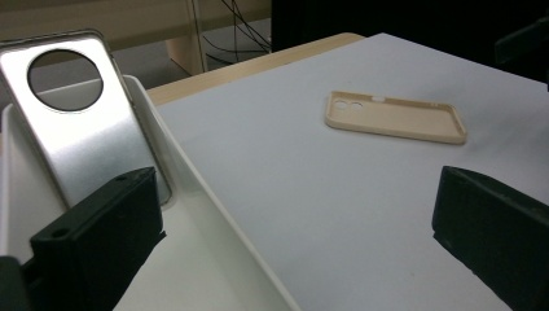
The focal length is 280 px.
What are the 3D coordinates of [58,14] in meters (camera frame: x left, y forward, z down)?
(0.959, 1.242, -0.628)

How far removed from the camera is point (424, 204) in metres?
0.268

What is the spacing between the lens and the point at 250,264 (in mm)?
138

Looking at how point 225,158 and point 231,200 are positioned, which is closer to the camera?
point 231,200

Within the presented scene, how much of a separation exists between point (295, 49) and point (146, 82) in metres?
1.585

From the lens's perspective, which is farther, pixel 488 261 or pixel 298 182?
pixel 298 182

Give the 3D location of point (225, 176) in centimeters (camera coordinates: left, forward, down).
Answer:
(5.0, 29.2, 2.2)

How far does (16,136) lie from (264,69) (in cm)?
40.2

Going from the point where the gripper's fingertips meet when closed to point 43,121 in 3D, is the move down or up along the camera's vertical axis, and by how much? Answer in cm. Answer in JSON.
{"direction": "up", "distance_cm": 3.5}

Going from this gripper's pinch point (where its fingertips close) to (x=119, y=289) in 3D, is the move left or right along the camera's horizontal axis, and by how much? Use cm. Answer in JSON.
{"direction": "left", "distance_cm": 4.8}

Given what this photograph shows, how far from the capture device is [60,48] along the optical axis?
23.4cm

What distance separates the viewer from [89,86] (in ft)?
0.792

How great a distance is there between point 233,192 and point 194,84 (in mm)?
286

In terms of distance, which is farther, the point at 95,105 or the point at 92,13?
the point at 92,13

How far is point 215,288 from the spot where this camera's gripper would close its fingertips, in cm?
14.0

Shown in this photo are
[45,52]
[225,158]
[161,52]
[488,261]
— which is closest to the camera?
[488,261]

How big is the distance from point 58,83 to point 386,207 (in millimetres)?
2299

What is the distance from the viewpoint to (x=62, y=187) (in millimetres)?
225

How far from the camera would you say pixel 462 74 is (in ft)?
1.560

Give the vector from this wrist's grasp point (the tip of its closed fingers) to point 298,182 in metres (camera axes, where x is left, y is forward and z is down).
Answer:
(-0.015, 0.175, 0.019)

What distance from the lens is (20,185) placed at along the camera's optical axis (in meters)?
0.174

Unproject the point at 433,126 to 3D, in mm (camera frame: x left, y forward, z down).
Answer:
(-205, 360, -38)

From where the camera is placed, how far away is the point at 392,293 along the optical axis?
0.674 feet

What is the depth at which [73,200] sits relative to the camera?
0.227 metres

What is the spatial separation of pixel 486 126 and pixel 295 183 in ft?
0.906

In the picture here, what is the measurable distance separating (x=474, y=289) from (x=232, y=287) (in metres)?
0.180

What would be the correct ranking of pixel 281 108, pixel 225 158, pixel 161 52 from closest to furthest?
1. pixel 225 158
2. pixel 281 108
3. pixel 161 52
